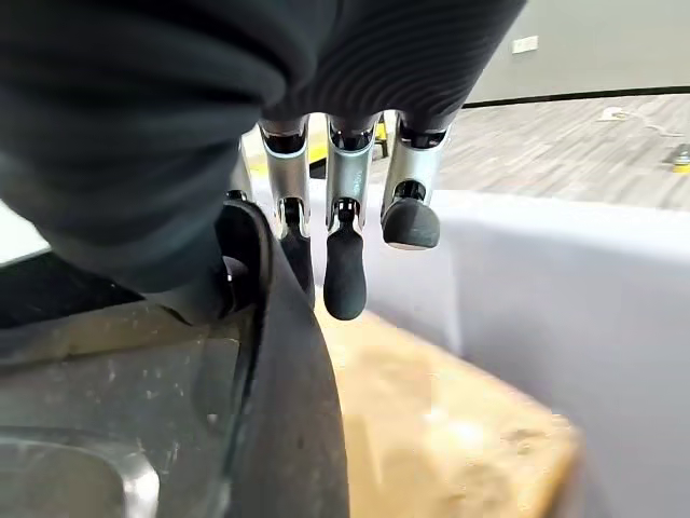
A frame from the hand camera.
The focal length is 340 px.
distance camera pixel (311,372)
Estimated at 8.3 centimeters.
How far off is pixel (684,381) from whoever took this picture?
15.6 centimeters.
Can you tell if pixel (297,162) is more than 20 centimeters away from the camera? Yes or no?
no
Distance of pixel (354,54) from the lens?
I'd estimate 6.6 centimeters.
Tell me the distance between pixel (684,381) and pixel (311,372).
~18.7 centimeters
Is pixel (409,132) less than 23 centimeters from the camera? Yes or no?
yes
